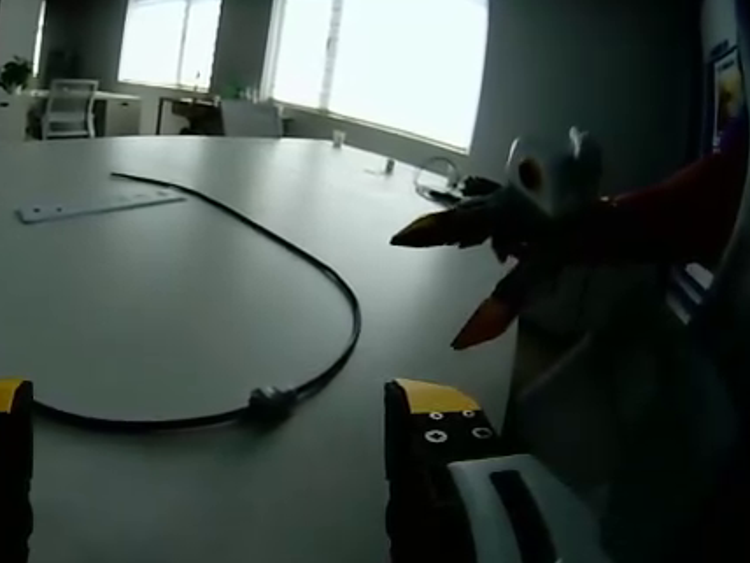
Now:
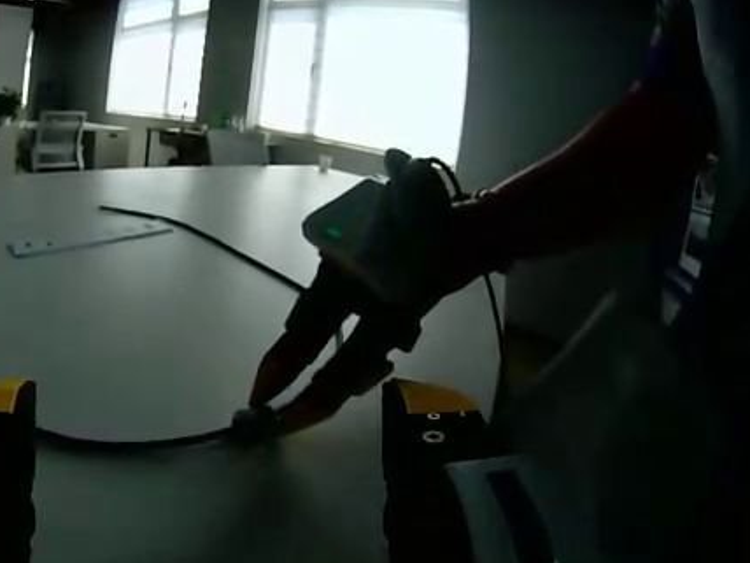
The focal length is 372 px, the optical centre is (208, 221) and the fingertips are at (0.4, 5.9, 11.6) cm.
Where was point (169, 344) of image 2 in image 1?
[179, 316]
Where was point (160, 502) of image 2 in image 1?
[164, 485]
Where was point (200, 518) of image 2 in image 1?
[205, 505]
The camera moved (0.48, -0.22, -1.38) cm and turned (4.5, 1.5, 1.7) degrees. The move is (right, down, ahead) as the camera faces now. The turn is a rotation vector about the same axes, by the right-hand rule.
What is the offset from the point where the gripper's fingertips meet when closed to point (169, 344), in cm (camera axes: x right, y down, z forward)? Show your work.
In image 1: (179, 316)
Lens distortion: small
With the camera's turn undone = (179, 316) rotated by (-4.5, -1.5, -1.7) degrees = (172, 349)
Shift in y = 349 - 344 = 5 px, too small to triangulate
Depth ≈ 34.6 cm
Right of the camera ≈ -3.8 cm
Down from the camera ≈ 12.0 cm
From the fingertips = (right, down, depth) - fingertips = (-3.8, 12.0, 34.6) - (0.4, 5.9, 11.6) = (-4.2, 6.1, 23.0) cm
Would closing now pinch that exact spot? no
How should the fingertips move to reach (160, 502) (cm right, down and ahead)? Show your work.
In image 1: (164, 485)
Lens distortion: too large to triangulate
Depth ≈ 17.6 cm
Right of the camera ≈ -2.9 cm
Down from the camera ≈ 16.9 cm
From the fingertips = (right, down, depth) - fingertips = (-2.9, 16.9, 17.6) - (0.4, 5.9, 11.6) = (-3.3, 11.0, 6.0) cm
Would closing now pinch that exact spot? no
